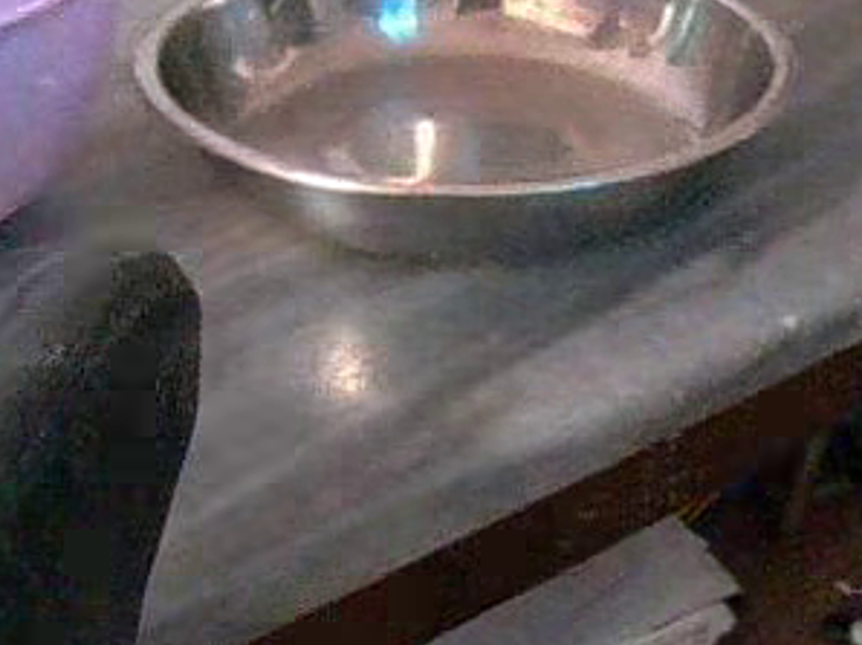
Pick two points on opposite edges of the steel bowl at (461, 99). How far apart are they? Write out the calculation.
Physical size ≈ 14.6 cm
Edge pixels: (148, 99), (785, 99)
Size in the image = 785 − 148 = 637 px
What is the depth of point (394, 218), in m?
0.248
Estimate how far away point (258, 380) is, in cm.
22.8
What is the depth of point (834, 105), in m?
0.336
